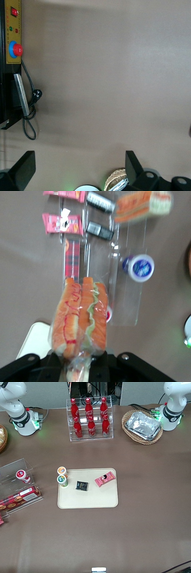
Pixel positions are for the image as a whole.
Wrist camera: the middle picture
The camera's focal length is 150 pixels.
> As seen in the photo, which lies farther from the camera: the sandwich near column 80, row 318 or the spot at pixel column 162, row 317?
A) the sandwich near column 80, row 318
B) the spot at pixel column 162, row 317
B)
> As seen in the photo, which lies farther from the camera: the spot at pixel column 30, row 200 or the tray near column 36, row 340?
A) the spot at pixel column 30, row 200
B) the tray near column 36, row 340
B)
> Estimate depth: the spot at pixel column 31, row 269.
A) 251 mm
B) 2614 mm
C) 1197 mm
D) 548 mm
D)
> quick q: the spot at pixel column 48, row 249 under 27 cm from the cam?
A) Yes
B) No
B)
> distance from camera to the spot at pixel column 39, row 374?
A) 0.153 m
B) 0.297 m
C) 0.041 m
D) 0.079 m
D)
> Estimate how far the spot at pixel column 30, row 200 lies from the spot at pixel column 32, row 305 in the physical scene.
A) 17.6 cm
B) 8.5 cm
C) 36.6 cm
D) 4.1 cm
C)
